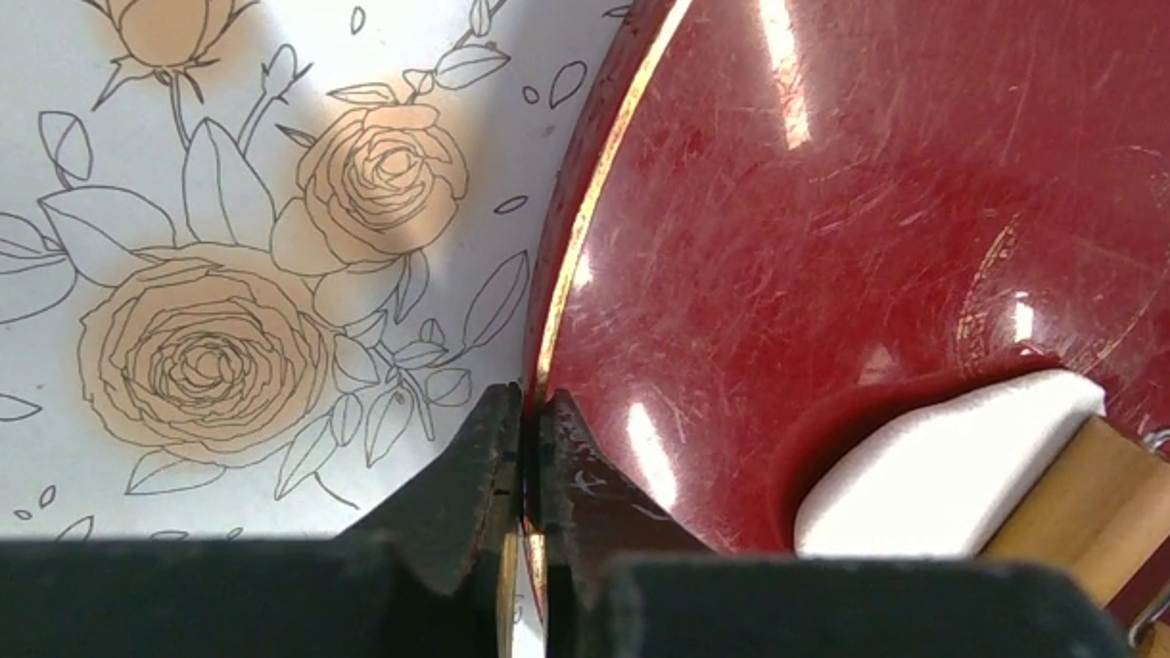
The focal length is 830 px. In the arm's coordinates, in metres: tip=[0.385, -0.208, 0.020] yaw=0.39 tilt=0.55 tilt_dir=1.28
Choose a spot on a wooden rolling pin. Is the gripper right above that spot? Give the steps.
Wooden rolling pin: at (1101, 509)
Spot straight below the gripper: (508, 374)
Error right in the image ≈ 0.152 m
Error up in the image ≈ -0.059 m
Image right, in the arm's axes = (cos(yaw), sin(yaw)) = (cos(0.39), sin(0.39)) = (0.925, 0.380)
Image up, in the arm's axes = (-sin(yaw), cos(yaw)) = (-0.380, 0.925)
Move = error right × image right + error up × image up = 0.152 × (0.925, 0.380) + (-0.059) × (-0.380, 0.925) = (0.163, 0.003) m
Goal = tip + move = (0.385, -0.208) + (0.163, 0.003) = (0.548, -0.205) m
Length of the move = √(0.163² + 0.003²) = 0.163 m
Lined up (within 0.02 m)? 0.163 ≥ 0.02, so no
